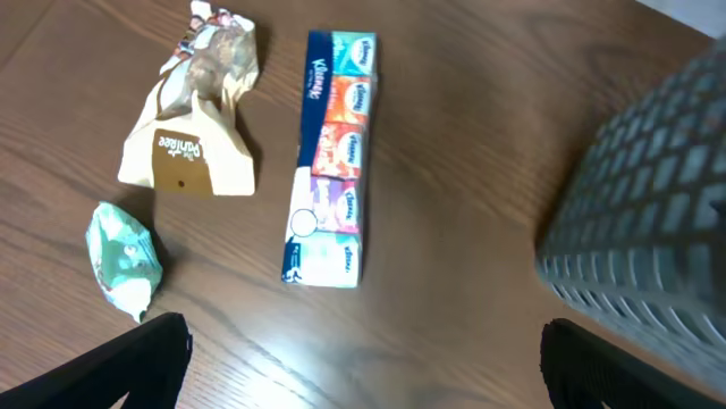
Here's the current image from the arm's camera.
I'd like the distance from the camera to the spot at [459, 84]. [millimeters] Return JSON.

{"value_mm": 448}

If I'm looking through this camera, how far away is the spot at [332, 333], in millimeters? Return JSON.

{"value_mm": 396}

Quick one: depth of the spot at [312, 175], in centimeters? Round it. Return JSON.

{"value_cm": 36}

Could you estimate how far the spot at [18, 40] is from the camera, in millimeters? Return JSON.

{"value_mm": 428}

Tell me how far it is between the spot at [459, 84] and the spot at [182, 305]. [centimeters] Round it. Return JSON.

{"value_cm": 41}

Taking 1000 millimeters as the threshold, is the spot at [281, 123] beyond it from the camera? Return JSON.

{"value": false}

